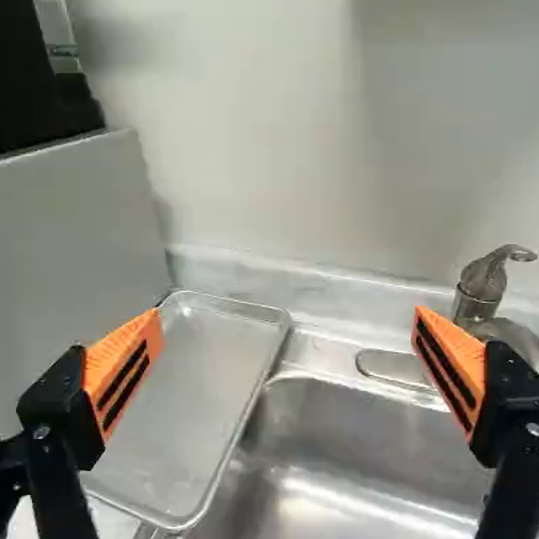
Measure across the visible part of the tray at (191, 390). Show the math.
True span ≈ 32.6 cm
Opposite edges: (136, 516), (232, 300)
Span in pixels = √((232 - 136)² + (516 - 300)²) = 236 px
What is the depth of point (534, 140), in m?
0.386
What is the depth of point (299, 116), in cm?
45.2
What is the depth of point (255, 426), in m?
0.448
